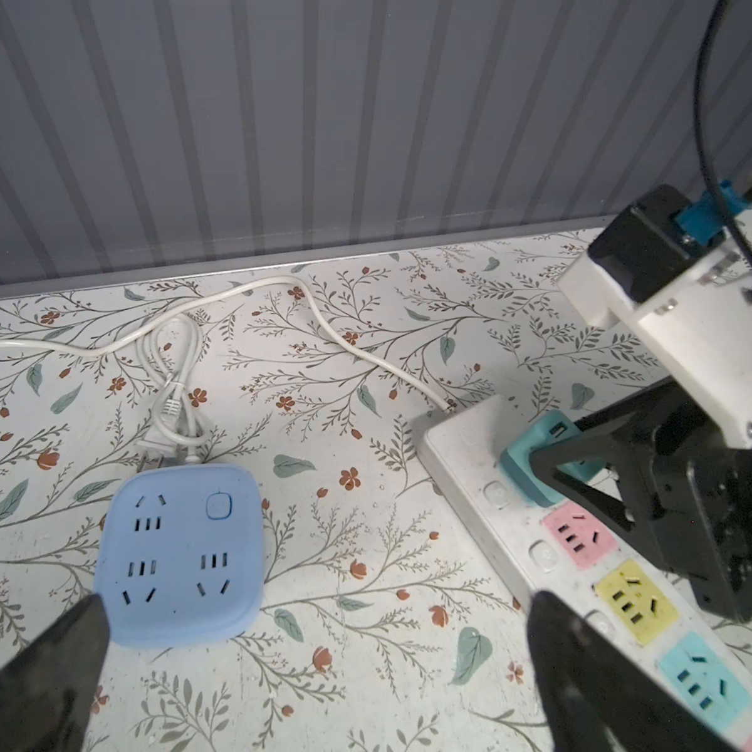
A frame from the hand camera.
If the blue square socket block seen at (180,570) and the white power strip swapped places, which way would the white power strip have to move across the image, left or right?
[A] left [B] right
[A]
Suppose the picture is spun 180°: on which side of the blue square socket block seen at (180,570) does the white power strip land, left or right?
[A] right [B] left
[B]
